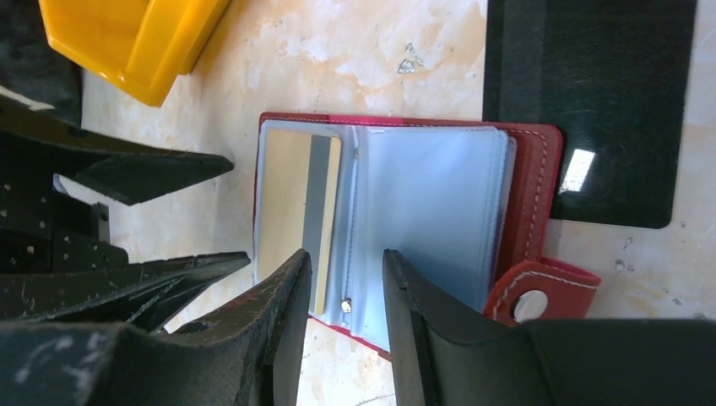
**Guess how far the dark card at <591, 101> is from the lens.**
10.6 centimeters.

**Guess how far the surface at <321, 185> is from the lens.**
17.2 centimeters.

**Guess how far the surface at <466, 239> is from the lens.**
12.8 centimeters.

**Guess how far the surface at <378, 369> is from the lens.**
17.0 centimeters.

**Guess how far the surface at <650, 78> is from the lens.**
9.7 centimeters.

